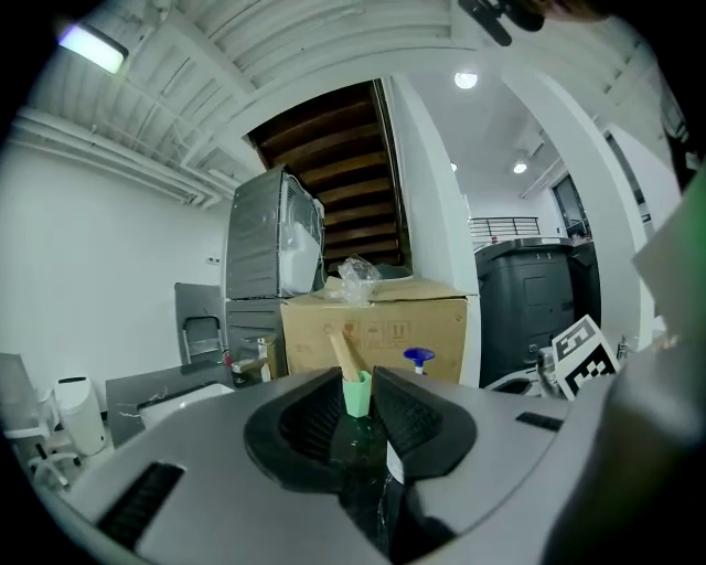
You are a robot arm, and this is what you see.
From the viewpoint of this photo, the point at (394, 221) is 183.4 centimetres away.
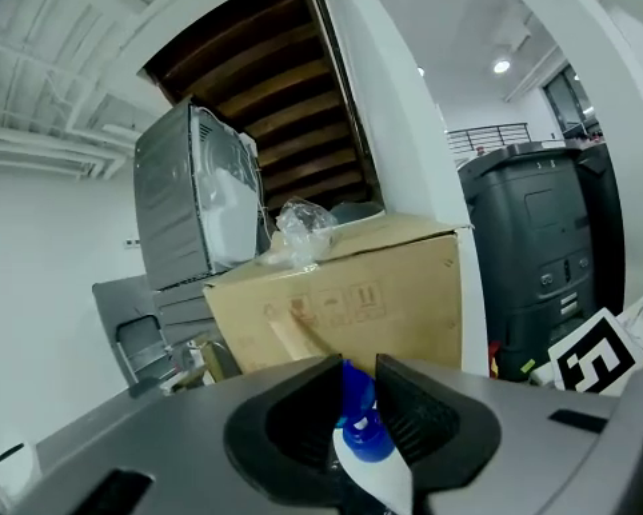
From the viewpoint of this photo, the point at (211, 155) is 83.9 centimetres away.
